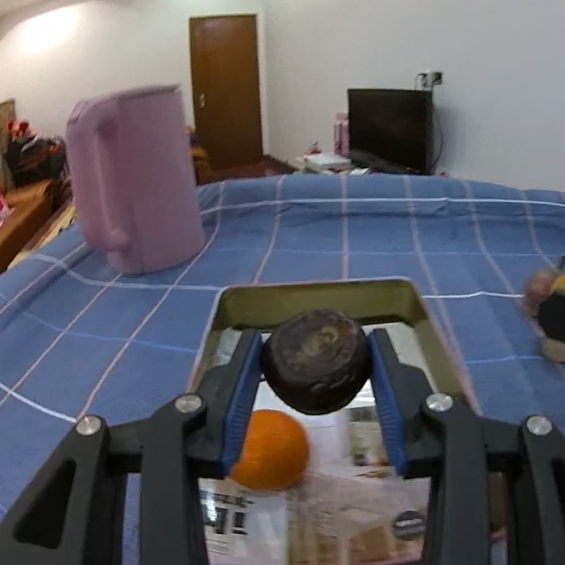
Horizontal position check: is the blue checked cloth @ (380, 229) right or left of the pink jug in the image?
Right.
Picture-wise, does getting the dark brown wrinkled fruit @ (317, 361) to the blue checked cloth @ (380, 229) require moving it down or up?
Up.
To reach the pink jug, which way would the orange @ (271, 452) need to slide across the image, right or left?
Left.
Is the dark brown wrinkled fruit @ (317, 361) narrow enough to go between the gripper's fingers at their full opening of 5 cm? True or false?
True.
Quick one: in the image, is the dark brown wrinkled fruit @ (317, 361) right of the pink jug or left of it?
Right.
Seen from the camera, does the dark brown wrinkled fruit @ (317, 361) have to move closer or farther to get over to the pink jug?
Farther.
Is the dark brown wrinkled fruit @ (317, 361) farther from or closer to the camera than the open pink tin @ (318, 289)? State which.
Closer.
